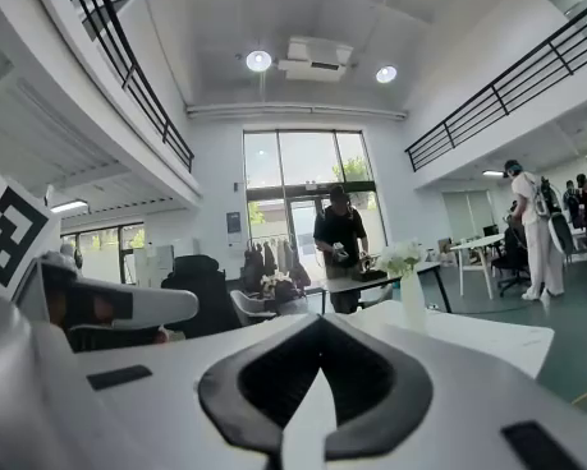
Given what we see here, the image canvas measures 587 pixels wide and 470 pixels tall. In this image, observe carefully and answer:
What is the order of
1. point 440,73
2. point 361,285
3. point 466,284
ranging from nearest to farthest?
point 361,285, point 466,284, point 440,73

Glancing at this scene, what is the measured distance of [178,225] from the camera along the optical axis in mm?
4069

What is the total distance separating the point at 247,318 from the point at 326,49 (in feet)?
16.13

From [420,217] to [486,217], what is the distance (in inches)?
127.22

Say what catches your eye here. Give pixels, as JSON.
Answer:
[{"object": "balcony railing", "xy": [522, 77]}, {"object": "tall windows", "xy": [298, 175]}]

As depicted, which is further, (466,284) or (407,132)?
(407,132)

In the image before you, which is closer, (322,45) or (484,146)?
(484,146)

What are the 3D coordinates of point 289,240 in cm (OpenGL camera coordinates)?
(-9.3, -13.7, -457.5)

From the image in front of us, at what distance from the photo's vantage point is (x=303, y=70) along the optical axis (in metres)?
3.56

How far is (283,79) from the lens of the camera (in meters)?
4.17

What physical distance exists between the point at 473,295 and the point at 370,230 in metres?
3.10

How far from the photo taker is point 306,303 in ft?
12.82

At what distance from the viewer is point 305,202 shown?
4.81m

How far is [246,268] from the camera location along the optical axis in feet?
13.06

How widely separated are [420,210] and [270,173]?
4.19 metres

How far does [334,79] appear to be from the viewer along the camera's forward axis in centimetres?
383.6

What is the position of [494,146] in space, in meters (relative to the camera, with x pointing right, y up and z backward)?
(3.735, 1.647, -2.258)

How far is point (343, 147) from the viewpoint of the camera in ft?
16.70
